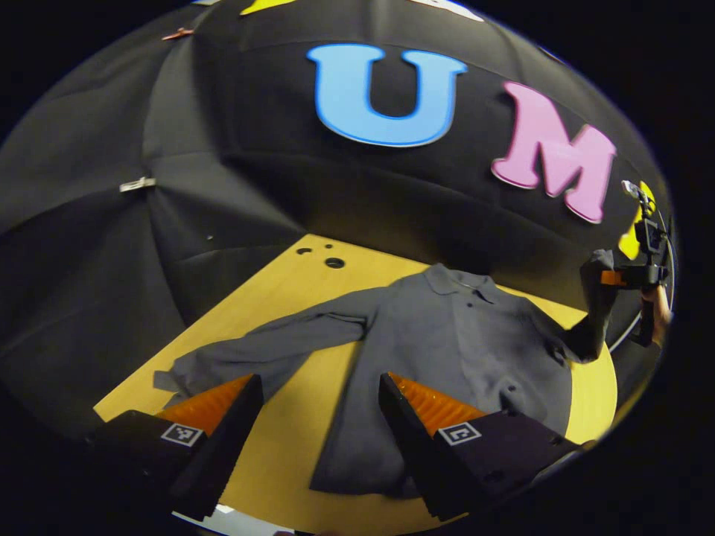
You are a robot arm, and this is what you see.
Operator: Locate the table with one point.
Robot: <291, 290>
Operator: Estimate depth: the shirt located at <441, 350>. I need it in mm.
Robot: The camera is 380 mm from the shirt located at <441, 350>.
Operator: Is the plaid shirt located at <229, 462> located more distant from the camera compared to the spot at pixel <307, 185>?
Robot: The camera can't see the plaid shirt from here.
